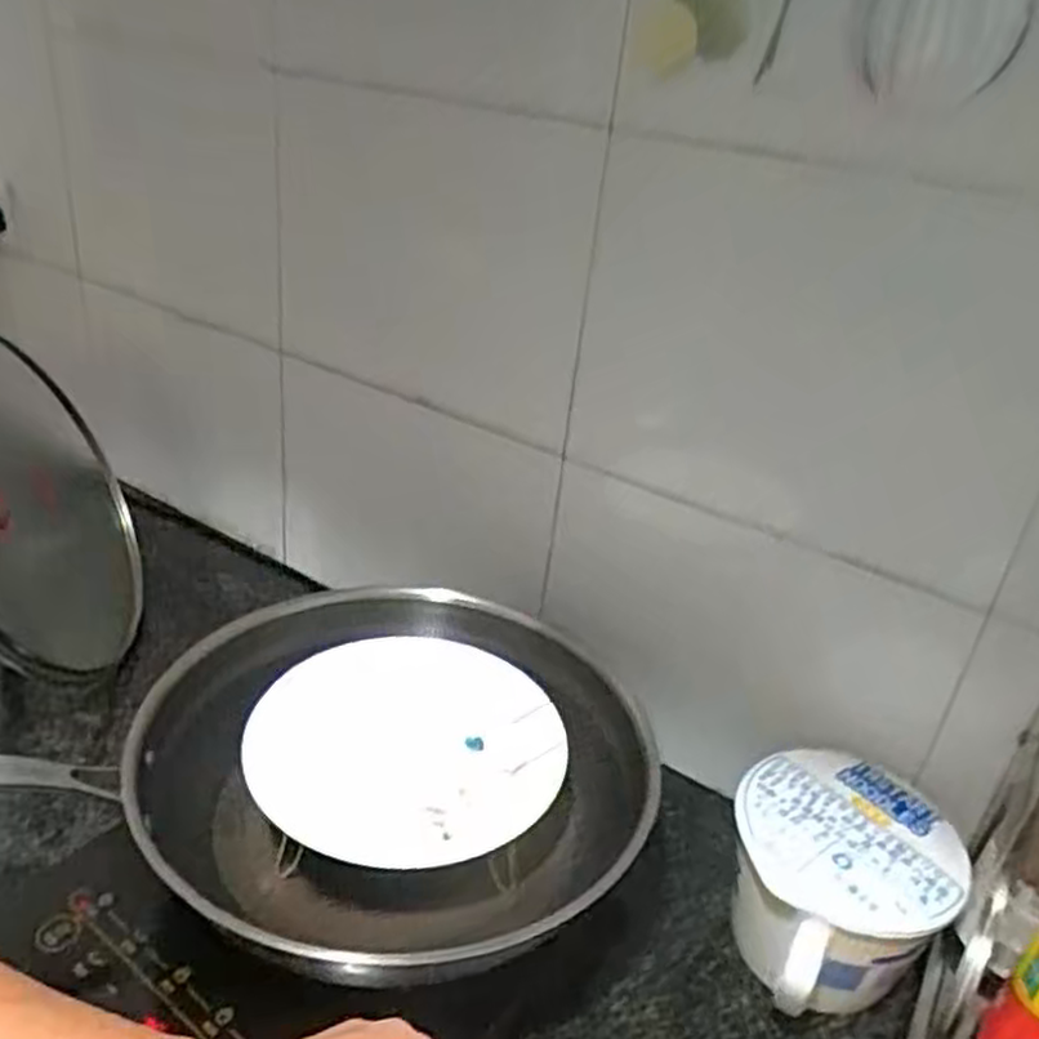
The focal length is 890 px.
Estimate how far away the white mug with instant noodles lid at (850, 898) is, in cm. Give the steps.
Edges: (847, 753), (847, 1015)
Real span ≈ 18.0 cm
Apparent span = 1015 - 753 = 262 px
Depth = focal length × real span / apparent span = 890 × 18.0 / 262 = 61.1 cm
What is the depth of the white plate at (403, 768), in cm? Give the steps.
Edges: (239, 754), (569, 754)
Real span ≈ 21.8 cm
Apparent span = 569 - 239 = 330 px
Depth = focal length × real span / apparent span = 890 × 21.8 / 330 = 58.8 cm
